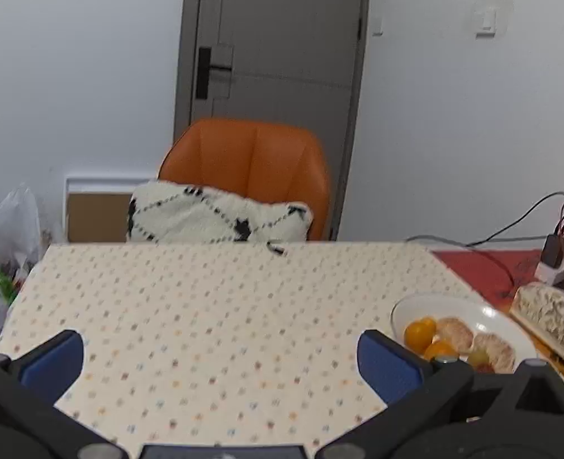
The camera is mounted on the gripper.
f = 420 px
Q1. Estimate the camera's range to the point at (115, 290). Measure in cm. Tell me briefly.
A1. From the lens, the point at (115, 290) is about 52.9 cm away.

Q2. If I drew a straight line from the bowl at (500, 316) to the point at (115, 290), how long would it be (cm)? Tell me briefly.
A2. The distance from the bowl at (500, 316) to the point at (115, 290) is 54.1 cm.

Q3. What is the distance between the camera and the point at (304, 100) (cm)? Tell me briefly.
A3. From where the picture was taken, the point at (304, 100) is about 192.9 cm away.

Q4. How far is the point at (344, 74) located from the point at (204, 267) (cm)? Tell me briefly.
A4. The distance separating the point at (344, 74) and the point at (204, 267) is roughly 160.1 cm.

